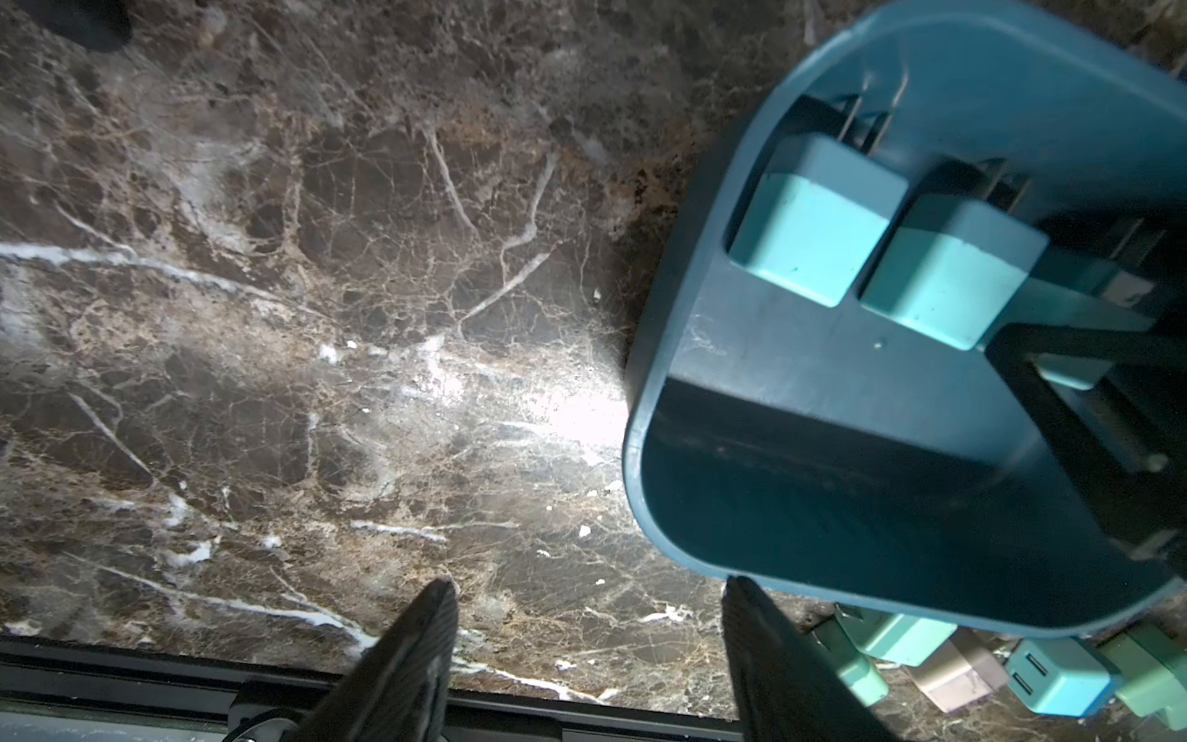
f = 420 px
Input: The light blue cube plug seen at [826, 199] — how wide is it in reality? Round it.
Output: 0.05 metres
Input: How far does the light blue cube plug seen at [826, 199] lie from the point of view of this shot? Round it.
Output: 0.14 metres
